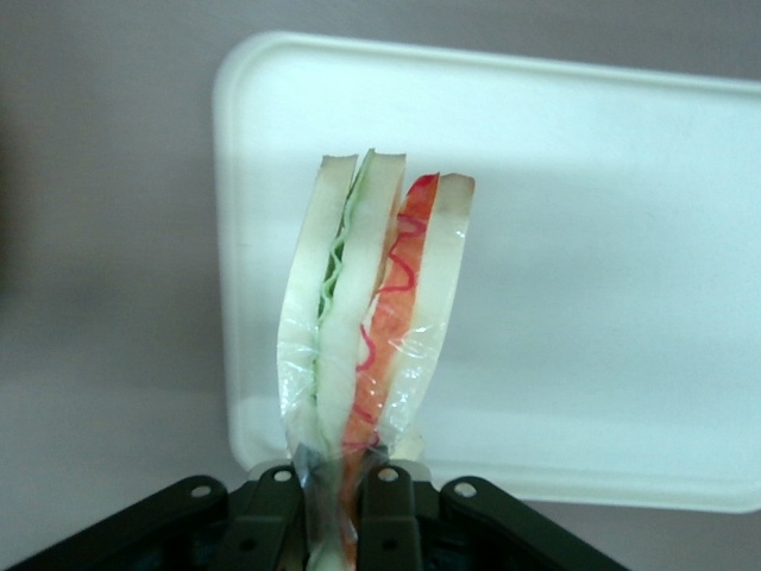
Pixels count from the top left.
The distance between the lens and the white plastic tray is 0.278 meters.
